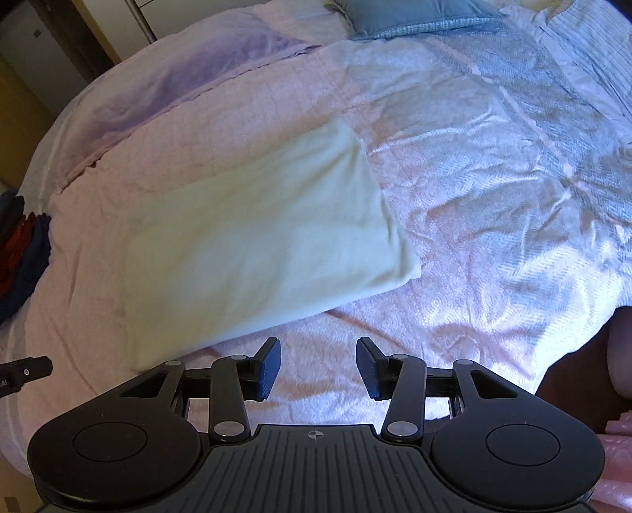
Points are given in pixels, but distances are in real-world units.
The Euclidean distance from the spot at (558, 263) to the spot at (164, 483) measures 41 centimetres.
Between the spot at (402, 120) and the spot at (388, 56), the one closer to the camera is the spot at (402, 120).
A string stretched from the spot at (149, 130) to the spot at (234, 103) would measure 23 centimetres.
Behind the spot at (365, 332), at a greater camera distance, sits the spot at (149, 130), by 27 centimetres.
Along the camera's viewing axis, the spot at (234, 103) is 53 centimetres out.
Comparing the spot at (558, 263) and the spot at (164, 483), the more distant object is the spot at (558, 263).
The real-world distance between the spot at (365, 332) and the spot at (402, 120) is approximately 35 centimetres.
